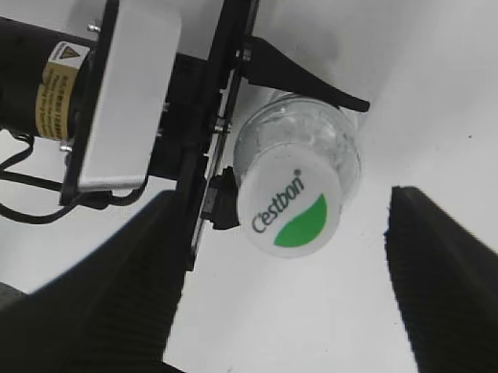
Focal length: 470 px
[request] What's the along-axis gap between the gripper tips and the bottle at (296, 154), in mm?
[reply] Approximately 40 mm.
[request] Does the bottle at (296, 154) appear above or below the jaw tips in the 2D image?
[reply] In the 2D image, the bottle at (296, 154) is above the jaw tips.
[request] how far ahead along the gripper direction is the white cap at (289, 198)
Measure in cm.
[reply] That'd be 3.0 cm.
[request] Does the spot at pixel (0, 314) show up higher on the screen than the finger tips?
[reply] No.
